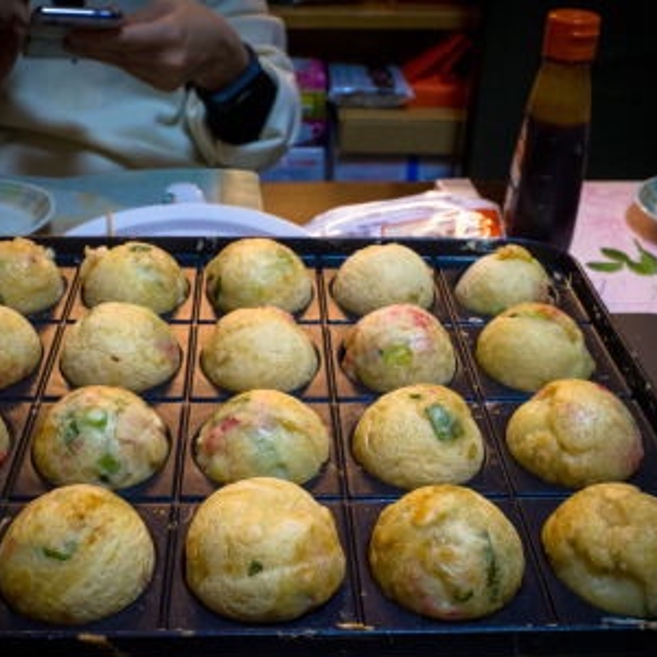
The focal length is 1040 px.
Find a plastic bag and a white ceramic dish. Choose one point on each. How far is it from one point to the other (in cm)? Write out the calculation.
Plastic bag: at (412, 220), depth: about 74.9 cm
White ceramic dish: at (189, 222), depth: about 73.8 cm
Gap across the image: about 15.9 cm
Depth gap = 74.9 - 73.8 = 1.1 cm
Total distance = sqrt(gap across the image^2 + depth gap^2) = sqrt(15.9^2 + 1.1^2) = 15.9 cm
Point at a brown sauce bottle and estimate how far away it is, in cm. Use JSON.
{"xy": [555, 134], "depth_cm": 66.0}
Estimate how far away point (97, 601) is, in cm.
46.3
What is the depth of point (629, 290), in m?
0.708
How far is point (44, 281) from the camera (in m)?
0.620
